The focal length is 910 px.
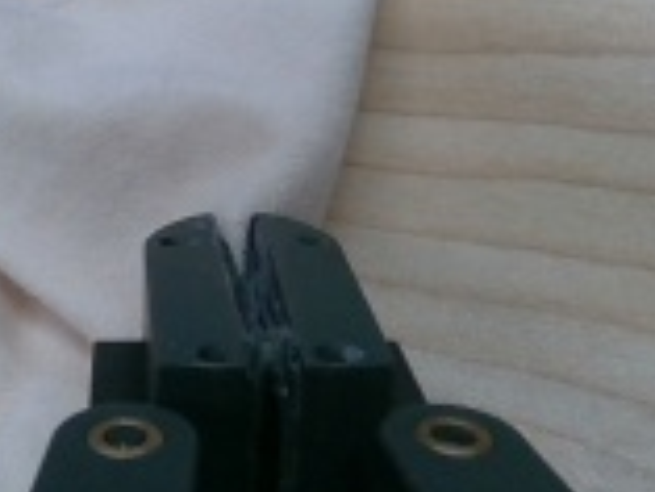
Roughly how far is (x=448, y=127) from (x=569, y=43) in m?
0.021

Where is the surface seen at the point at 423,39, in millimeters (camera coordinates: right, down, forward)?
(13, -30, 138)

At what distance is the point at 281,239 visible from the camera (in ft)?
0.308

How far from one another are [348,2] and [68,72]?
0.039 metres

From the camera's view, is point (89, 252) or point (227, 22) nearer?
point (89, 252)

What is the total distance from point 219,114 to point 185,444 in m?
0.051

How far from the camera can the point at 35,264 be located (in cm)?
10.4

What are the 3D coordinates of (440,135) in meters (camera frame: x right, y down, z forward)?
(0.015, -0.015, 0.129)

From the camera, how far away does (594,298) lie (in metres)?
0.114

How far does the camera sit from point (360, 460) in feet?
0.251

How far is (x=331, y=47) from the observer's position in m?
0.120

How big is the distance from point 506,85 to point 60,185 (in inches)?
2.49

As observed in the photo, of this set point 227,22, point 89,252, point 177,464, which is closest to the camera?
point 177,464

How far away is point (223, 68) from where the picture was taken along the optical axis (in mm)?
117

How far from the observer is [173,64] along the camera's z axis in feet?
0.388

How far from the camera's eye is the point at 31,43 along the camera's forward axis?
0.414 feet

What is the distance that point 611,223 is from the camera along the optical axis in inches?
4.69

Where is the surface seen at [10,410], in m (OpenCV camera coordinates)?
(-0.034, 0.018, 0.094)

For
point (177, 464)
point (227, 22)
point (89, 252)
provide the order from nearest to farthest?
point (177, 464), point (89, 252), point (227, 22)

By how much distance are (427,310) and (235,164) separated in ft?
0.098

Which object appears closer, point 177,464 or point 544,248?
point 177,464

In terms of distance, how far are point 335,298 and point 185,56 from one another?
51 millimetres
